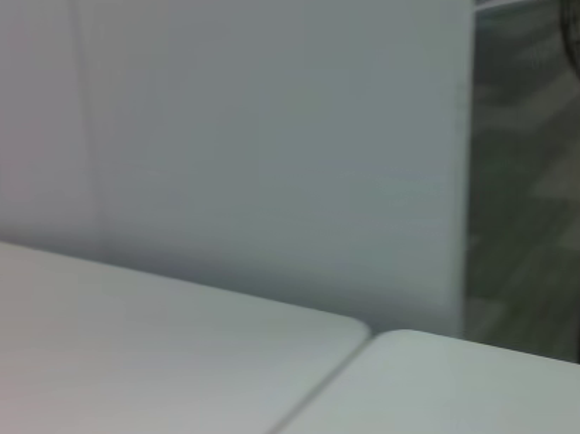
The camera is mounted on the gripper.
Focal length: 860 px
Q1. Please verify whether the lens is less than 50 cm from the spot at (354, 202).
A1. No.

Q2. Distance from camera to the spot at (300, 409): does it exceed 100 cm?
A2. No.

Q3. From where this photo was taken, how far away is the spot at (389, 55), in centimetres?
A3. 69.1 cm from the camera.

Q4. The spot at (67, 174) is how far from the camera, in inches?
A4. It's about 35.6 in away.

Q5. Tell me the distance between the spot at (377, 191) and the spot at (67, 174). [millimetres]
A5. Estimated: 345 mm.

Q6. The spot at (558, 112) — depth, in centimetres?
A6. The depth is 396.3 cm.

